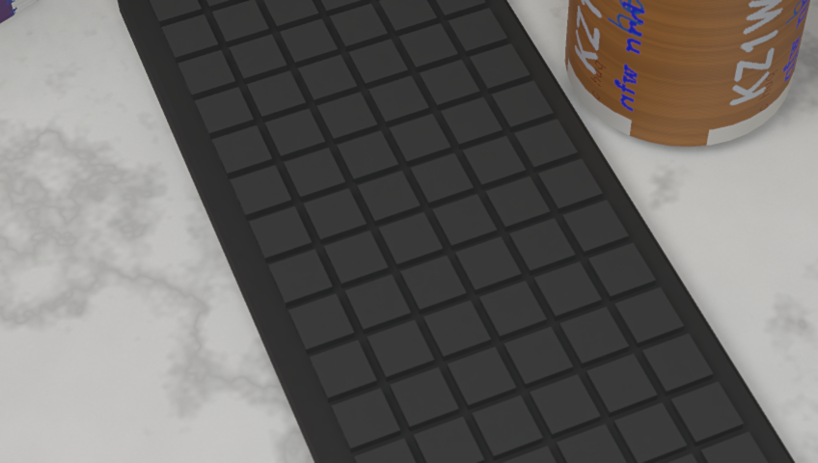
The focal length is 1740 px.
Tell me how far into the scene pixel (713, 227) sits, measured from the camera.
58.4 cm
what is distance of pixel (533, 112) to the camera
59.3 cm
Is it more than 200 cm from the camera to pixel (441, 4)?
no
